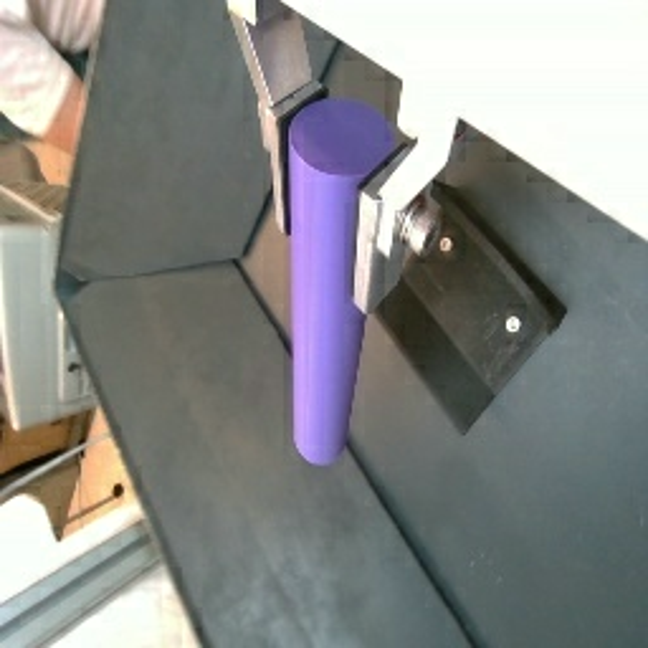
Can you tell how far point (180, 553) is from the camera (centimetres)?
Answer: 41.3 cm
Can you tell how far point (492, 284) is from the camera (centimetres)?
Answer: 33.3 cm
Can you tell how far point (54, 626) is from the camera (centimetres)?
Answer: 38.1 cm
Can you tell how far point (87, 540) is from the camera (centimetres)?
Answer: 45.2 cm
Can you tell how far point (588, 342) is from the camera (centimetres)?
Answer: 30.3 cm
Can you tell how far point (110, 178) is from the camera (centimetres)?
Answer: 46.3 cm
